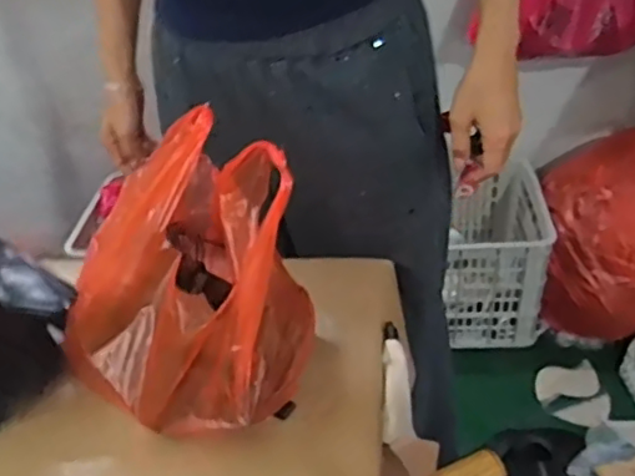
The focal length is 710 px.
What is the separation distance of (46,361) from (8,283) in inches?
3.16

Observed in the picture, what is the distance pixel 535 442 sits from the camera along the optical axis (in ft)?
4.377

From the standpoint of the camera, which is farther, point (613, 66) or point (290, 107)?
point (613, 66)

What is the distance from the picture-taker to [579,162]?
4.841 ft

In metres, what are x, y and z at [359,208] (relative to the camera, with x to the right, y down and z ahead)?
(0.044, -0.030, 0.739)

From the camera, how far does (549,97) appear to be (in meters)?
1.595

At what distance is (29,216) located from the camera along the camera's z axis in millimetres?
1879

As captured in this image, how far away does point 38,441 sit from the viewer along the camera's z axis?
0.597 metres

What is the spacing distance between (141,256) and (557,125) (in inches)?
51.71

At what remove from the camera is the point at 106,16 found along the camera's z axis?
2.811 feet

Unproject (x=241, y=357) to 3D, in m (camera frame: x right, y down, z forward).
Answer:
(-0.057, 0.090, 0.535)

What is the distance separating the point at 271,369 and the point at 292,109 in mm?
276

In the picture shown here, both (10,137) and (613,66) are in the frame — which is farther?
(10,137)

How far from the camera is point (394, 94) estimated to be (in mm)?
707

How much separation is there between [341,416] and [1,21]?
1389 mm

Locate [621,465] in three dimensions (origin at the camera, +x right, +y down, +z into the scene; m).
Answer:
(0.528, 0.395, 1.261)

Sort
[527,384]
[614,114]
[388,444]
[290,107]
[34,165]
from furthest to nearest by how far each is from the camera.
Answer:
[34,165] → [614,114] → [527,384] → [290,107] → [388,444]

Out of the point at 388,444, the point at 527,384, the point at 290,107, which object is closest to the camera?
the point at 388,444

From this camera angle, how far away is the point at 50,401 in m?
0.634

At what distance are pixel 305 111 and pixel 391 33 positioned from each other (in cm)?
11.3

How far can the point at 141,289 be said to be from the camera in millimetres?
570

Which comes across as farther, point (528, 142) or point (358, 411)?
point (528, 142)

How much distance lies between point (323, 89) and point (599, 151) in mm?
967
